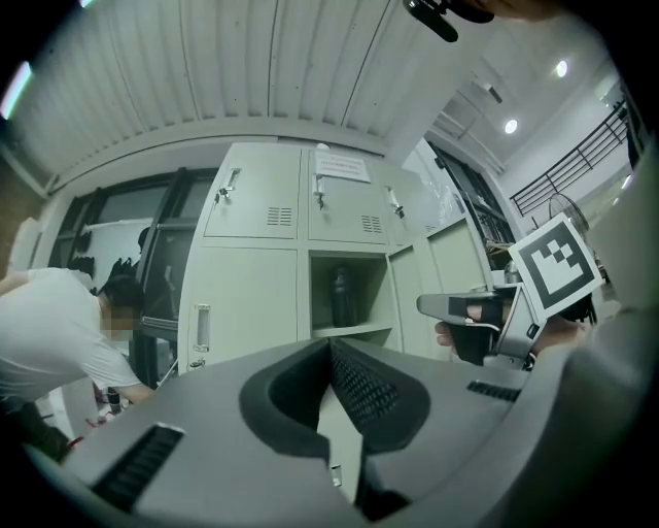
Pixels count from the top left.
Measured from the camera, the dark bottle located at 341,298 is 48 cm away.
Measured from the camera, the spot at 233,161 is 47 cm away.
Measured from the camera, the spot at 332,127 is 134 cm away.
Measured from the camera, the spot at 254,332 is 33 cm away.
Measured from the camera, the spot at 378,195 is 58 cm away.
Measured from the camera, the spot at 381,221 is 53 cm away.
